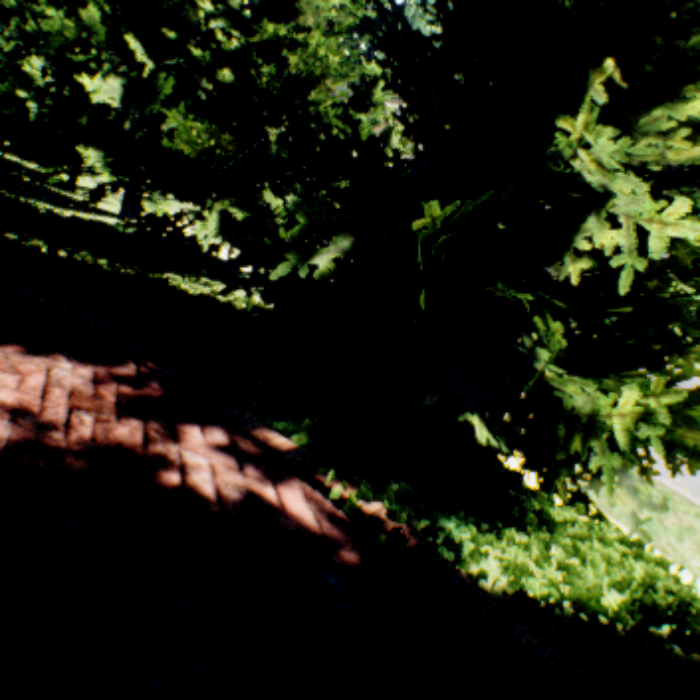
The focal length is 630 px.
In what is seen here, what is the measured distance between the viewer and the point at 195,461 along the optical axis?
4.31m

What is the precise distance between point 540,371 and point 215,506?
2.23m

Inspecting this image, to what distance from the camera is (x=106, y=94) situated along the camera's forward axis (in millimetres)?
12080

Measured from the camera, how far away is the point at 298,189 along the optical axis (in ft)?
31.5

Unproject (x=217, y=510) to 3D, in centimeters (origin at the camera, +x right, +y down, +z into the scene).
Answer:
(-77, 90, 396)

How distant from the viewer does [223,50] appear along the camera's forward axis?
9.42 metres

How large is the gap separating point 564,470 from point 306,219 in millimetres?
2556

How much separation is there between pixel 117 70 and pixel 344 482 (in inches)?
455

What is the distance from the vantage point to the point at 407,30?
5.97 m

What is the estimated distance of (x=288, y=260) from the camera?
4.95 meters

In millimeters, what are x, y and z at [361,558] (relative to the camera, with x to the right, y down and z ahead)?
(78, 1181, 3984)

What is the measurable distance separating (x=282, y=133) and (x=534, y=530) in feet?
13.0

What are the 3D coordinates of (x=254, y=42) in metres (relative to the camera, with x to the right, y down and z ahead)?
(-1.40, -4.50, 8.71)

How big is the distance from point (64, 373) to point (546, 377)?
3.45 meters

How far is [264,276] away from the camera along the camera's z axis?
589 centimetres

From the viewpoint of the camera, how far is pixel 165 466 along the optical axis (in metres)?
4.16

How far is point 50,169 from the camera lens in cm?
1743

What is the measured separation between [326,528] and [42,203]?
11471 mm
